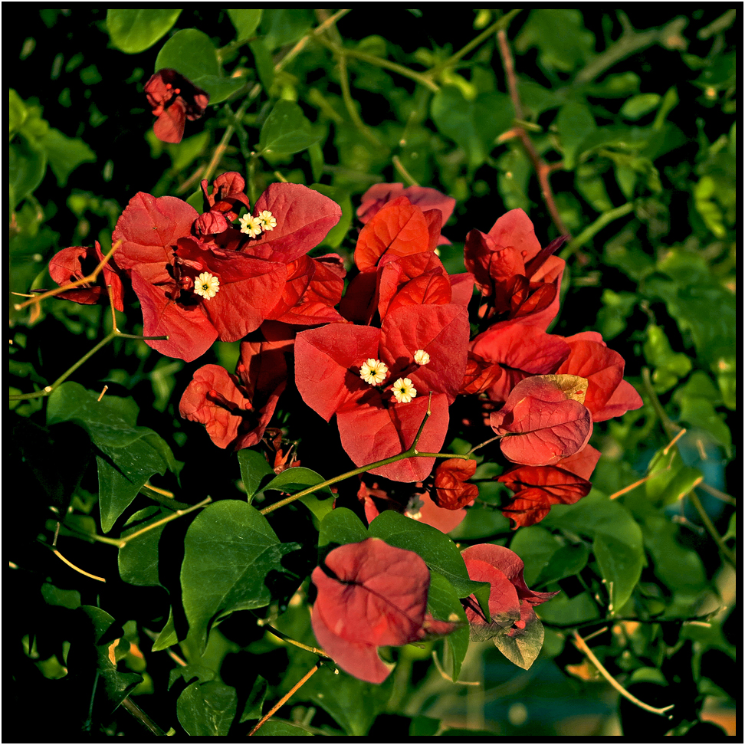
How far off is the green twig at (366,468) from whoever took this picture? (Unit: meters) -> The camera is 0.256 m from the green twig at (366,468).
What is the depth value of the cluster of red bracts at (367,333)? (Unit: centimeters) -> Roughly 27.2 cm.
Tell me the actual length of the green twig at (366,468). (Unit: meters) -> 0.070 m.
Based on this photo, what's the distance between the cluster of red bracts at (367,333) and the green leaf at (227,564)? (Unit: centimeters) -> Somewhere around 8.9 cm.
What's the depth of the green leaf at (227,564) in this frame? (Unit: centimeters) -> The camera is 24.7 cm from the green leaf at (227,564).
